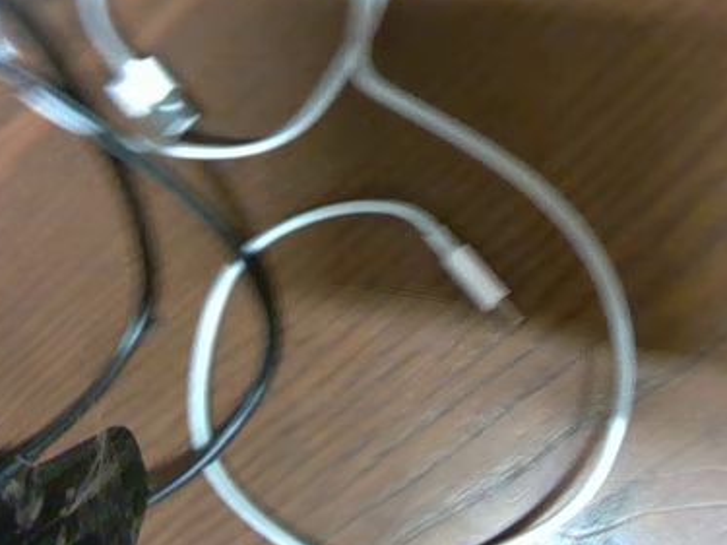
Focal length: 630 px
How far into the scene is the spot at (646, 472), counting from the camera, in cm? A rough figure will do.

15 centimetres.

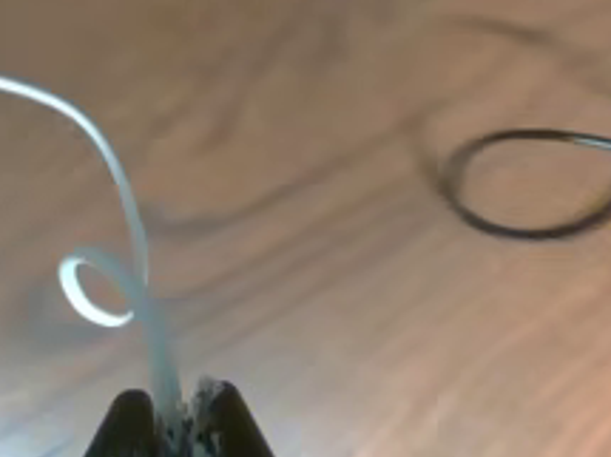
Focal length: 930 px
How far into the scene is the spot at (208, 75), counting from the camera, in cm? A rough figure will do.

45 centimetres.

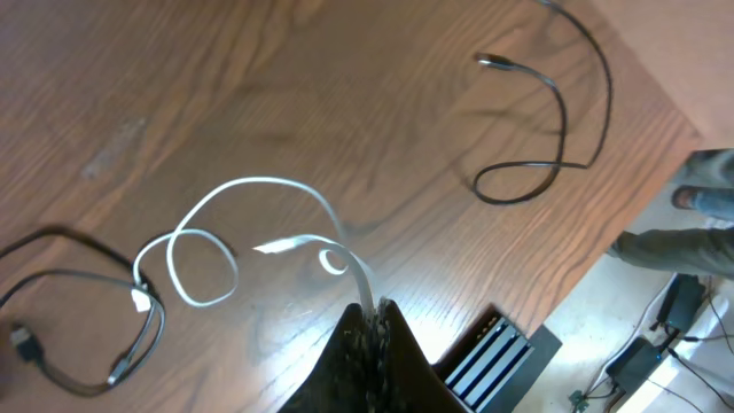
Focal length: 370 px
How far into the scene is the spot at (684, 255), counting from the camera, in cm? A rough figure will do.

89 centimetres.

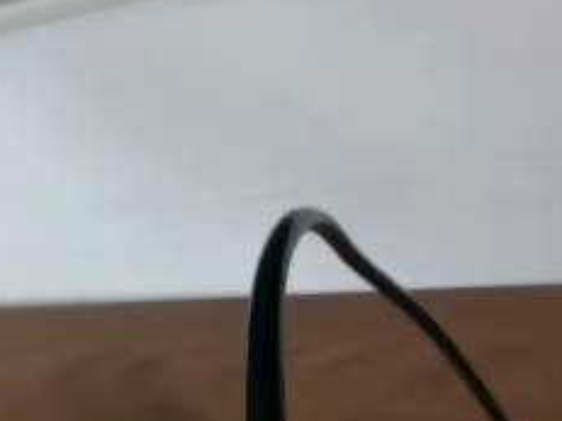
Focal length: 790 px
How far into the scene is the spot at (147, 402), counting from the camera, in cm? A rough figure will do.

79 centimetres.

